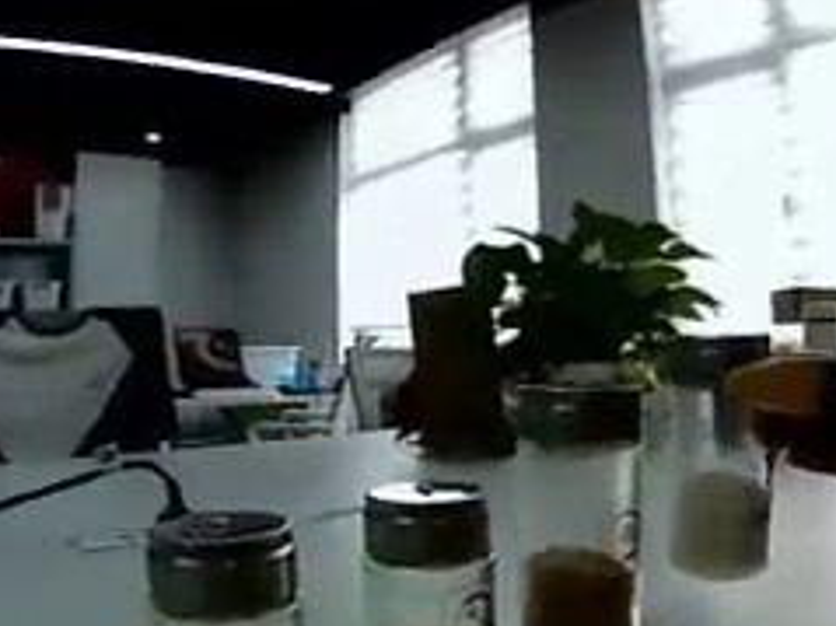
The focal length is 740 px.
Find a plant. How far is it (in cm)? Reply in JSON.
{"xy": [599, 295], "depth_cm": 101.4}
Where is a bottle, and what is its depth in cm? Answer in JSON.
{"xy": [428, 561], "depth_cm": 23.1}
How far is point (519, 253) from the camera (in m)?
1.072
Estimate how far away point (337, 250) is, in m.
4.466
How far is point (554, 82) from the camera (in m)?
3.123
